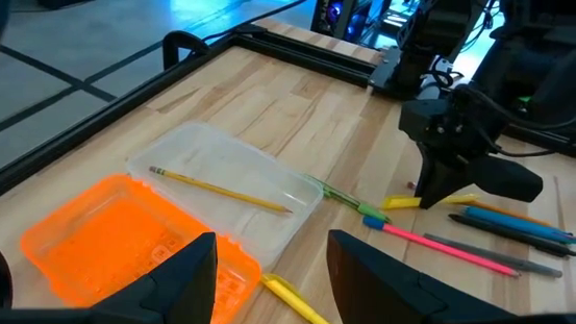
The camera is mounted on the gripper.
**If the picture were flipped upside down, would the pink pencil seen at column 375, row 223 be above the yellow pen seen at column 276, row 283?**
no

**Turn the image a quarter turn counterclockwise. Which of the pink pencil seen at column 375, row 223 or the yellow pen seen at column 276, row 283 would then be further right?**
the yellow pen

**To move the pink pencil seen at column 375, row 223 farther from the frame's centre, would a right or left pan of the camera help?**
left

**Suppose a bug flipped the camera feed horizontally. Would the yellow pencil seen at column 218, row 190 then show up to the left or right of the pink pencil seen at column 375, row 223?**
right

